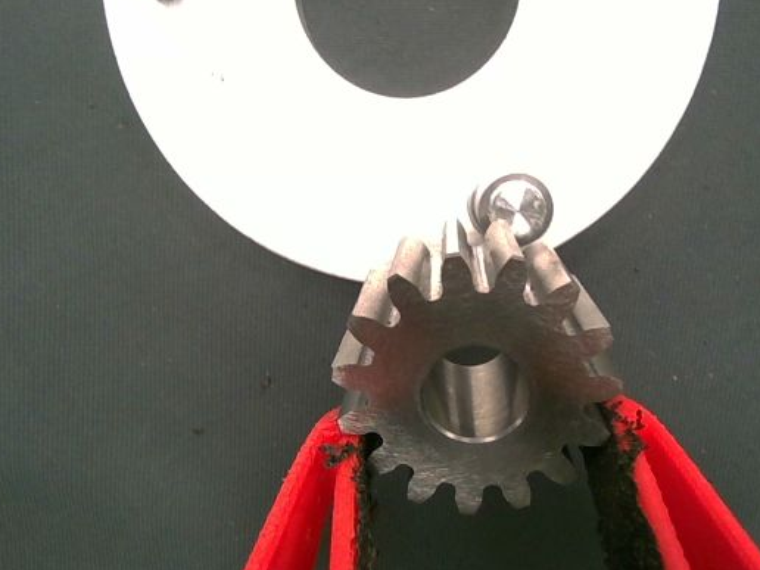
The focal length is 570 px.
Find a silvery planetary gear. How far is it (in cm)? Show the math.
Location: (475, 339)
Opposite edges: (379, 472), (569, 274)
Size in pixels = sqrt((569 - 379)^2 + (472 - 274)^2) = 274 px
Actual size: about 4.0 cm
Depth = focal length * actual size / size in pixels = 570 * 4.0 / 274 = 8.3 cm
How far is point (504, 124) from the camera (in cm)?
13.5
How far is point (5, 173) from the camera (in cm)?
14.3
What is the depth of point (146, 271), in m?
0.147
